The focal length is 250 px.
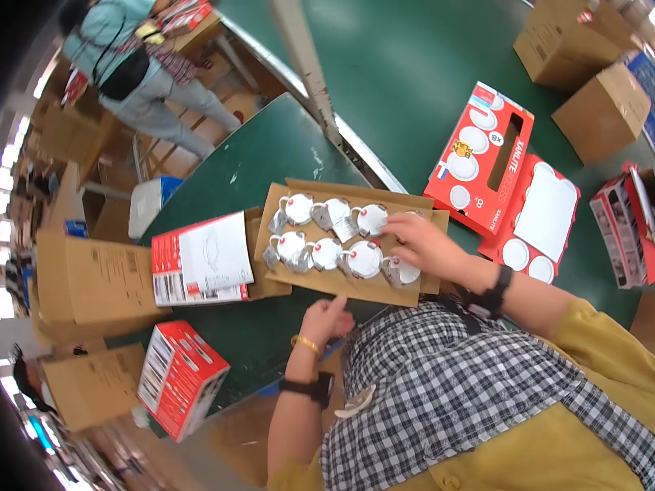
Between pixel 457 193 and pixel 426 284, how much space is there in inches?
7.81

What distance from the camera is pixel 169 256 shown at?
54.8 cm

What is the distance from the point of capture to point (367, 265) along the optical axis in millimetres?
472

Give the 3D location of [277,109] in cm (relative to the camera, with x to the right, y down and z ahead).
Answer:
(-14.2, -35.9, 59.1)

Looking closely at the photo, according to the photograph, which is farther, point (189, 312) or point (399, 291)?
point (189, 312)

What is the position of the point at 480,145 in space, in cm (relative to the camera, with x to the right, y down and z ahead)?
(33.4, -22.8, 45.0)

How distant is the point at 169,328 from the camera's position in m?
0.51

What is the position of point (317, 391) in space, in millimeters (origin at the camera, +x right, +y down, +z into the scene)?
(-23, 230, 350)

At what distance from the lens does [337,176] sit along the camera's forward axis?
1.778 ft

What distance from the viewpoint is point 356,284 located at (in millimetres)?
483

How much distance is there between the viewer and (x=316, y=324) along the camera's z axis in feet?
1.34

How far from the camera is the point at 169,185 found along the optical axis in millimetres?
952

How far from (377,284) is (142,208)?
1.06m

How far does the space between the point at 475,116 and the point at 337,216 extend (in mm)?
405

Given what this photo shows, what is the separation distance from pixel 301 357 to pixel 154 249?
0.49m

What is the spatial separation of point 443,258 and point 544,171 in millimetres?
434

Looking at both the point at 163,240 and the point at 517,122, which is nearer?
the point at 517,122

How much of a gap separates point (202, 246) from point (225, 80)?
1.69 m

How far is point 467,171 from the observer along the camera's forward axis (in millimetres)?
456

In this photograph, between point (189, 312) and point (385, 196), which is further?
point (189, 312)

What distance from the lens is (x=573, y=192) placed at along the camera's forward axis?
0.39 meters
